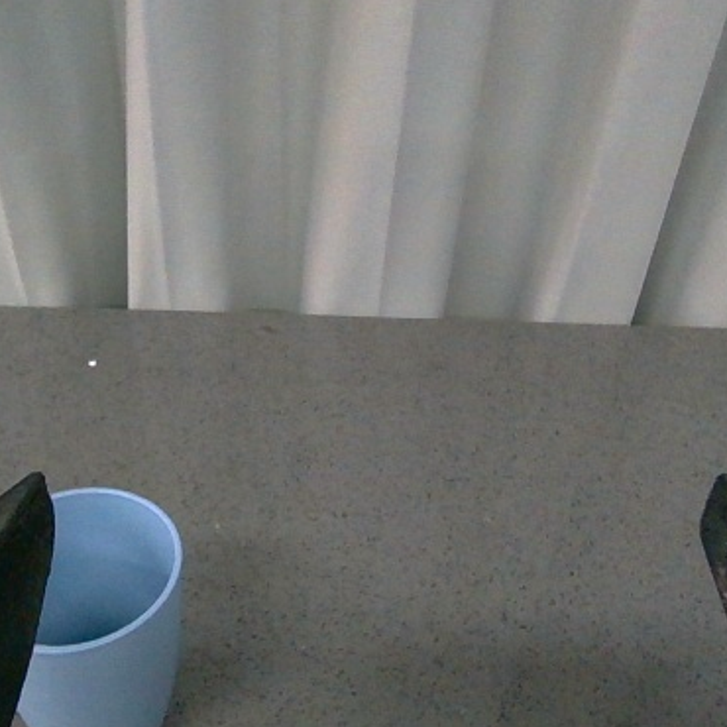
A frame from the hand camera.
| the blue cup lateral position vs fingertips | left: 0.084 m |
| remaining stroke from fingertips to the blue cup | 0.107 m |
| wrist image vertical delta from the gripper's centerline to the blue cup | down: 0.195 m |
